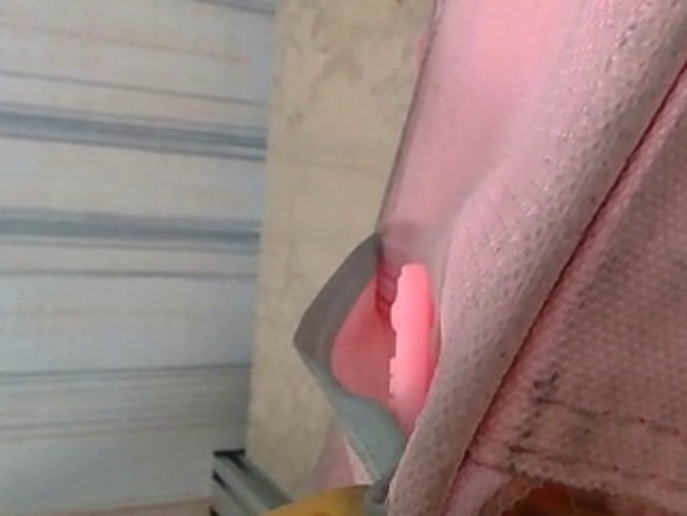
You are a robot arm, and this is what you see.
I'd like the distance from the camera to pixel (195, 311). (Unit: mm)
Approximately 670 mm.
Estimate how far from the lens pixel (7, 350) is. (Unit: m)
0.613 m, roughly.
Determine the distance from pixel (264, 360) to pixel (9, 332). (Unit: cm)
It comes to 17.8 cm.
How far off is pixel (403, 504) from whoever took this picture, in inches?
About 2.8 in.
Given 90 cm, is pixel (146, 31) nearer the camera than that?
Yep
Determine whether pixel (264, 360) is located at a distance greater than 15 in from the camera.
Yep
